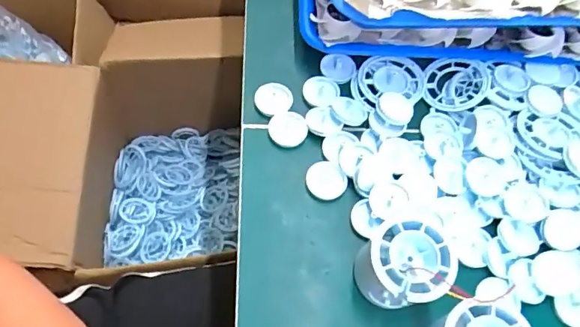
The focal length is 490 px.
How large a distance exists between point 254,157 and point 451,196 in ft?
0.514

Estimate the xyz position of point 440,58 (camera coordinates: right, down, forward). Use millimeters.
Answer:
(131, -91, 432)

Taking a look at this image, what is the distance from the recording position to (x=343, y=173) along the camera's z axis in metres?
0.387

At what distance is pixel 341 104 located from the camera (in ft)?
1.368

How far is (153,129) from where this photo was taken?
98.2 centimetres

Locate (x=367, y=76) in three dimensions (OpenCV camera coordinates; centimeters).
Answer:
(6.8, -7.6, 43.6)

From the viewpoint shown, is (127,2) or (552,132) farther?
(127,2)

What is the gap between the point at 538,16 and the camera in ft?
1.271

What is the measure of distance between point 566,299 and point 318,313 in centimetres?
17.7

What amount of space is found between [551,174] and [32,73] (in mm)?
754

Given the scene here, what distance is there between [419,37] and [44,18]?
78.2 cm

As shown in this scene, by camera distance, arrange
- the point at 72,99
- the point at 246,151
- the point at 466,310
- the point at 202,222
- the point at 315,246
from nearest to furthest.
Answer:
1. the point at 466,310
2. the point at 315,246
3. the point at 246,151
4. the point at 72,99
5. the point at 202,222

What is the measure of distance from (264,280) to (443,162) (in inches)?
6.57

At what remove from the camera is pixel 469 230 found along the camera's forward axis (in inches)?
14.57

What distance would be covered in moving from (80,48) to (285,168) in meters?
0.738

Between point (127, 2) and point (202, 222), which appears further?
point (127, 2)

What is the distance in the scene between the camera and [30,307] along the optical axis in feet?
1.016

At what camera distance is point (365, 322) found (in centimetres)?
34.3

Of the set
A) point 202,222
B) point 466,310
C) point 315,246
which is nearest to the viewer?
point 466,310

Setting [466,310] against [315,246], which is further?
[315,246]

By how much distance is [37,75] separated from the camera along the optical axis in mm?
794

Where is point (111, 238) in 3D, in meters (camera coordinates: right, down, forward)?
(-0.308, 0.130, 0.851)

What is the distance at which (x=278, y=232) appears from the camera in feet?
1.196
